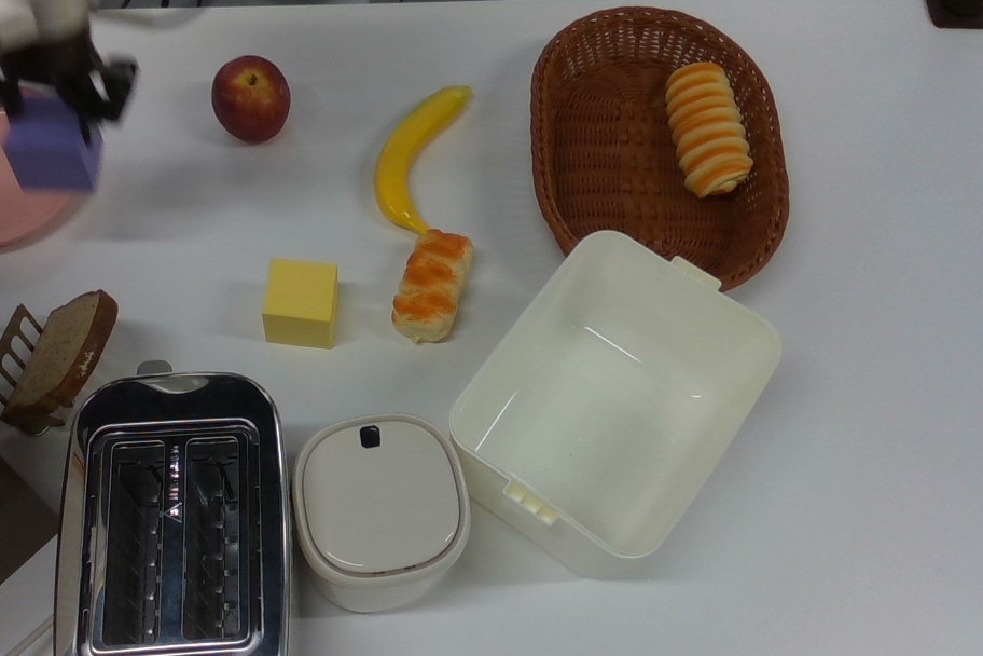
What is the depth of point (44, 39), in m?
0.648
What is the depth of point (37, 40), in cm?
64.7
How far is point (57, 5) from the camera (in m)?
0.615
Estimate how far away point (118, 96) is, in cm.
74.0
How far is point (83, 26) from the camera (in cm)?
66.8
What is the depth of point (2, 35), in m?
0.618
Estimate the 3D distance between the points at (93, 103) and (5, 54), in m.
0.111
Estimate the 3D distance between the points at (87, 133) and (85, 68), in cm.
8.9
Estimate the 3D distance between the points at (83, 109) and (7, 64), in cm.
8.3
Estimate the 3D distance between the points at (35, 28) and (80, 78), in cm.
9.5
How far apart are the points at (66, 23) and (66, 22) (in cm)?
0.1
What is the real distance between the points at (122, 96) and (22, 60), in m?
0.087
